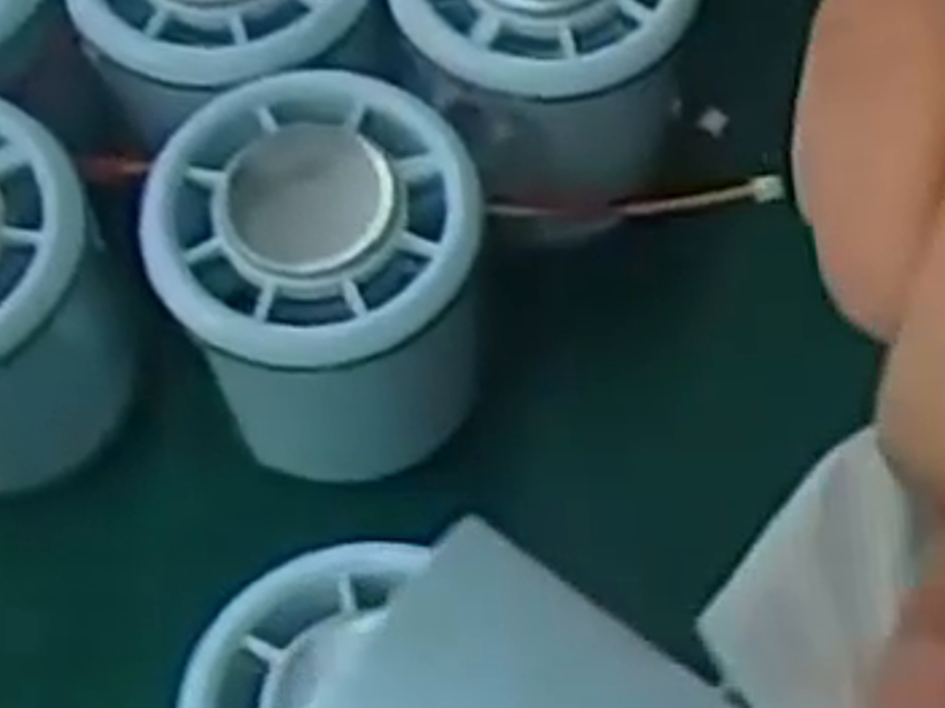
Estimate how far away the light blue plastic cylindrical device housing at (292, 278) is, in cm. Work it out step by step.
Edges: (320, 70), (320, 484)
True size: about 7.5 cm
Size in the image = 484 - 70 = 414 px
Focal length: about 1830 px
Distance = focal length * true size / size in the image = 1830 * 7.5 / 414 = 33.2 cm
